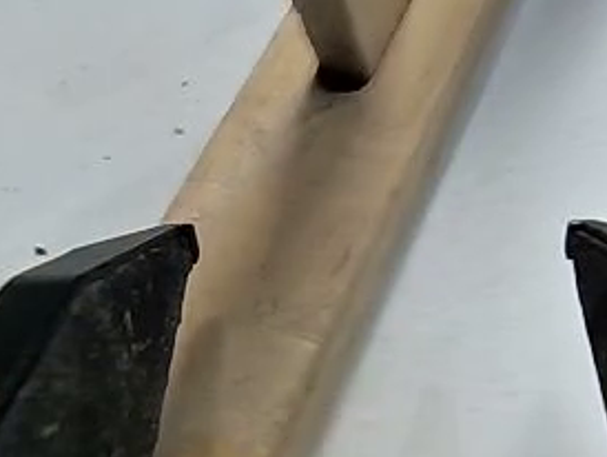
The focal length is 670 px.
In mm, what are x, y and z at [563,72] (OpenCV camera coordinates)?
(55, -33, 137)

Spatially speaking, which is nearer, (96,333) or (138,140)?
(96,333)

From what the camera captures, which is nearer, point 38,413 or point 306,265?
point 38,413

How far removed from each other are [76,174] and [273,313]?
5.5cm

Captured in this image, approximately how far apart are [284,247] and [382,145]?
0.03 m

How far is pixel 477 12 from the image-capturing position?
124 mm

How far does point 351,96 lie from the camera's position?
0.12 m

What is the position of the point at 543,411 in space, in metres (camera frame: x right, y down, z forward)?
(0.041, 0.031, 0.112)

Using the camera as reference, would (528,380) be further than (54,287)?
Yes

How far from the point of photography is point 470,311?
0.12 meters

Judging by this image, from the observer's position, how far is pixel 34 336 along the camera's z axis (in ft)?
0.21

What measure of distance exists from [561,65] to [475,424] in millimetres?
77

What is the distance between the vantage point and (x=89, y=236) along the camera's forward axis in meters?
0.13

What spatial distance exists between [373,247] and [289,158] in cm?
2.2

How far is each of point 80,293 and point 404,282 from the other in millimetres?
65

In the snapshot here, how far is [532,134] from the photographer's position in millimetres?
131

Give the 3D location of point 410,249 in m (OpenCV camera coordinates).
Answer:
(0.020, 0.004, 0.124)

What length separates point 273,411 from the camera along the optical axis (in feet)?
0.33

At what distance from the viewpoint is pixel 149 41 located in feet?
0.49

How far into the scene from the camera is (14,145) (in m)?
0.14

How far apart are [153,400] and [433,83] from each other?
7.2cm
